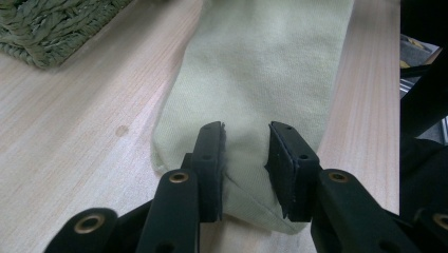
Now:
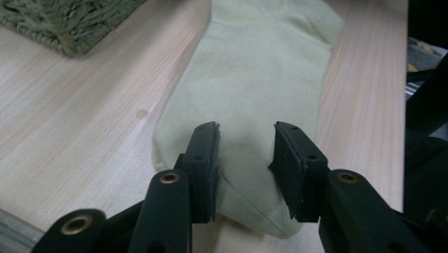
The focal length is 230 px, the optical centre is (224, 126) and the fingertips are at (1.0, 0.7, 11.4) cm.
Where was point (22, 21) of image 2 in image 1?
out of view
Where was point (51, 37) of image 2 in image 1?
[19, 48]
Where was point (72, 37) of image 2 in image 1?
[43, 48]
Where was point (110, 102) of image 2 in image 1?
[87, 119]
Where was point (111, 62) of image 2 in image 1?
[88, 74]
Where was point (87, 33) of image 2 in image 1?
[60, 43]
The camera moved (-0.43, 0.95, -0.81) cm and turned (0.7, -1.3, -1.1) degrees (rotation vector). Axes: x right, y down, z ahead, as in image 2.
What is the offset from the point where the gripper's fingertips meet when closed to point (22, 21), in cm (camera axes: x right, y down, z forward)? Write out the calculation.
Same point in image 1: out of view, so can't triangulate
Depth ≈ 12.2 cm
Right of the camera = (x - centre x) * depth / focal length = (22 - 224) * 12.2 / 230 = -10.7 cm
Down from the camera = (y - centre y) * depth / focal length = (21 - 126) * 12.2 / 230 = -5.6 cm
From the fingertips = (right, down, depth) - fingertips = (-10.7, -5.6, 12.2) - (1.0, 0.7, 11.4) = (-11.7, -6.3, 0.8) cm
Is that point where the fingertips would close? no
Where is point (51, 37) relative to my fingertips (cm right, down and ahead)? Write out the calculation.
Same point in image 1: (19, 48)
Lens distortion: small
With the camera's turn undone = (19, 48) rotated by (-0.7, 1.3, 1.1) degrees = (30, 49)
Parallax in x = 30 - 51 = -21 px
Pixels from centre = 30 - 224 = -194 px
Depth = (focal length * move right - pixels from centre * move ahead) / parallax = (230 * (-0.43) - (-194) * (-0.81)) / (-21) = (-98.9 - 157.14) / (-21) = -256.04 / (-21) = 12.2 cm
Right of the camera = (x - centre x) * depth / focal length = (51 - 224) * 12.2 / 230 = -9.2 cm
Down from the camera = (y - centre y) * depth / focal length = (37 - 126) * 12.2 / 230 = -4.7 cm
From the fingertips = (right, down, depth) - fingertips = (-9.2, -4.7, 12.2) - (1.0, 0.7, 11.4) = (-10.2, -5.4, 0.8) cm
Is that point where the fingertips would close? no
